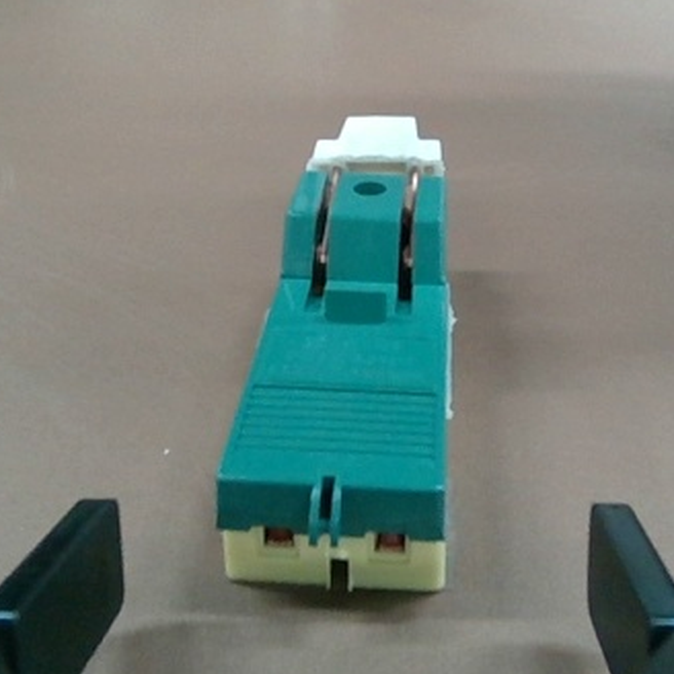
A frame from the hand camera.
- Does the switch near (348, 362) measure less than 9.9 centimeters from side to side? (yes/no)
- yes
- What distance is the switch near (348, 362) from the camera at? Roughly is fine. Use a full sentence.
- The switch near (348, 362) appears at a camera distance of 17 centimeters.
